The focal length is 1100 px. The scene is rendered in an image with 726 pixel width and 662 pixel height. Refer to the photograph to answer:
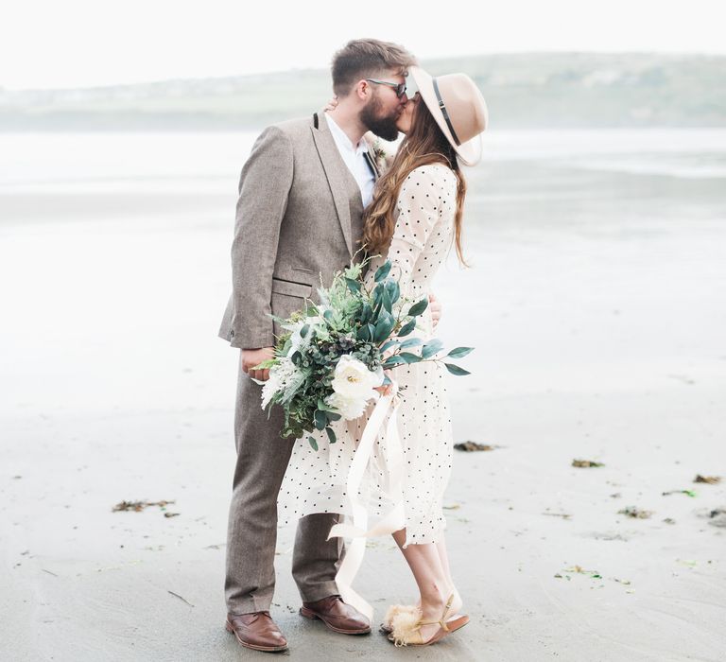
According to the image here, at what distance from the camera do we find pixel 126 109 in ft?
229

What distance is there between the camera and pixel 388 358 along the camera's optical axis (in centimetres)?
353

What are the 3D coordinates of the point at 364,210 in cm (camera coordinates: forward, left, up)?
(381, 0, 42)

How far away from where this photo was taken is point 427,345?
349cm

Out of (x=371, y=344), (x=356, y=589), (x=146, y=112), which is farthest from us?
(x=146, y=112)

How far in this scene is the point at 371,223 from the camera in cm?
371

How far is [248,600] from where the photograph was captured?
3.82 metres

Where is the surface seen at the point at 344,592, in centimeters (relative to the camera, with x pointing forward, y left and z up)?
(372, 6, -88)

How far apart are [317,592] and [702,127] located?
56.3m

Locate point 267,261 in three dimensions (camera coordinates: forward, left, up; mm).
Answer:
(3627, 314, 229)

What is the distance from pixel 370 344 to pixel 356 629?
114cm

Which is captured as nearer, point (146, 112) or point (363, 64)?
point (363, 64)

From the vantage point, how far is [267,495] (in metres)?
3.79

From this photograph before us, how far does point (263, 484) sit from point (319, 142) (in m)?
1.19

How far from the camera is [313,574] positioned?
13.3 feet

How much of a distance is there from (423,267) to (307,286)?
0.41 meters

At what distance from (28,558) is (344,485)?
5.35ft

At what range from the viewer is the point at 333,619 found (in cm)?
396

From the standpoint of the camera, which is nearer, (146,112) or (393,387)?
(393,387)

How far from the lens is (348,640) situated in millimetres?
3871

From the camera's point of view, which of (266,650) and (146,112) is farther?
(146,112)

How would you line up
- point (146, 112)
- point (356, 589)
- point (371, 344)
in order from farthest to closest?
1. point (146, 112)
2. point (356, 589)
3. point (371, 344)

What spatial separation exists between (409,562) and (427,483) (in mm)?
295
